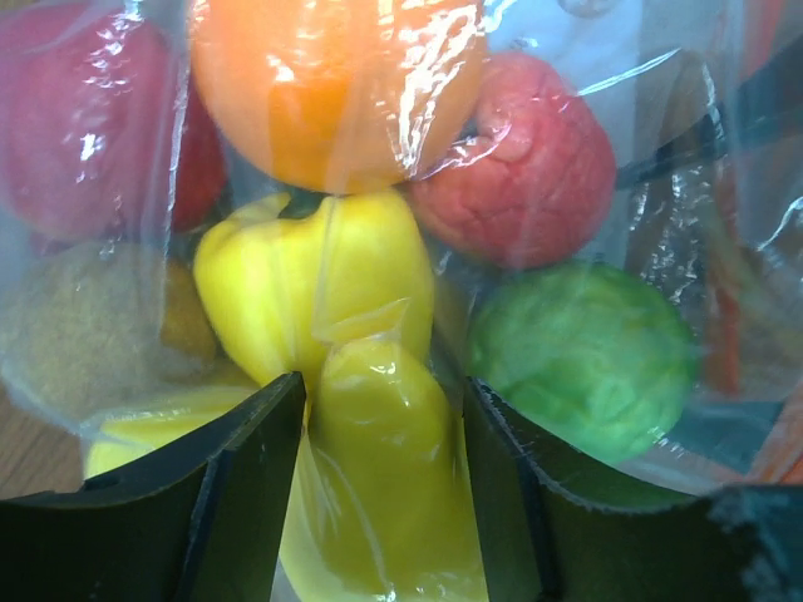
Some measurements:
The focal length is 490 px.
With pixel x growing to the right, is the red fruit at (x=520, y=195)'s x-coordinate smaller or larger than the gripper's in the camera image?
larger

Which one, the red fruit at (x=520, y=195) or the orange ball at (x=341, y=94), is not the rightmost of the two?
the orange ball

